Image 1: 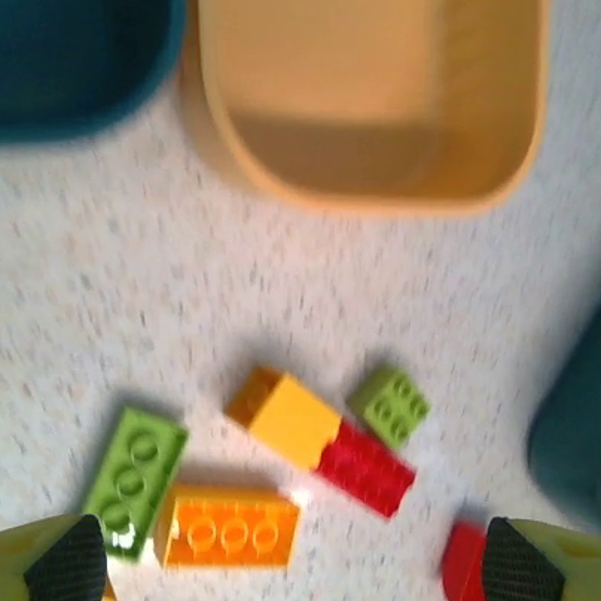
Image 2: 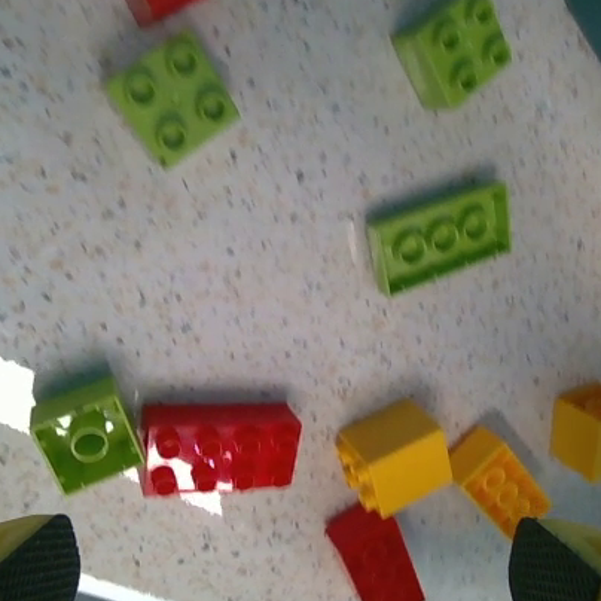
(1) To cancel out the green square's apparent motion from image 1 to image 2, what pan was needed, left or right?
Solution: Left
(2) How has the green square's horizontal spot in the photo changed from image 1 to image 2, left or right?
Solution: Left
